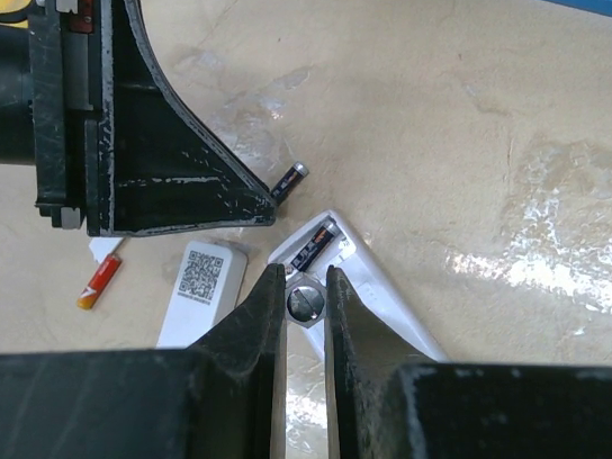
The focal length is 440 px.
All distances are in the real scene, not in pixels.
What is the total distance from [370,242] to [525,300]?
8.5 cm

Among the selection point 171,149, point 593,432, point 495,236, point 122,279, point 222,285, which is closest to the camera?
point 593,432

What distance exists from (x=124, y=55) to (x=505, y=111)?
193mm

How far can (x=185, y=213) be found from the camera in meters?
0.204

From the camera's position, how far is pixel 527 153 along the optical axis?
0.231 metres

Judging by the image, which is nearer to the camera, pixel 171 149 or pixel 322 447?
pixel 171 149

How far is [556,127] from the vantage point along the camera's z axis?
0.228m

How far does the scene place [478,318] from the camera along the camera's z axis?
222mm

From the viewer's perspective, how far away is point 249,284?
0.277 metres

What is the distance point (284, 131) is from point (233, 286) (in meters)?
0.107

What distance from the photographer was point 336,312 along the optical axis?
0.106 meters

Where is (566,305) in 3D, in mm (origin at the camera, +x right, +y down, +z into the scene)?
(125, 36, 209)

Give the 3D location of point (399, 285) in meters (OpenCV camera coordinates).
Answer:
(0.051, 0.030, 0.241)

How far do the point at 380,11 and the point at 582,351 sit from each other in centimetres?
23.0

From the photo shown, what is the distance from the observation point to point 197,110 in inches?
12.87

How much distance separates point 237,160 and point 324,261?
0.075m

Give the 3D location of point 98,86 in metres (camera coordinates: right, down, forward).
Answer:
(-0.079, -0.054, 0.167)

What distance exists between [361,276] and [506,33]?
0.163 metres

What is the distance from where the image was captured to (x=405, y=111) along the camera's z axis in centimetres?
26.3

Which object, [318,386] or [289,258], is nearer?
[318,386]

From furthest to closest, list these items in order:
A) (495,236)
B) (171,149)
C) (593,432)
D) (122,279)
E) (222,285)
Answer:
(122,279), (222,285), (495,236), (171,149), (593,432)

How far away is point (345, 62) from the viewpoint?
0.943ft

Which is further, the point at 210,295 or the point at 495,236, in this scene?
the point at 210,295
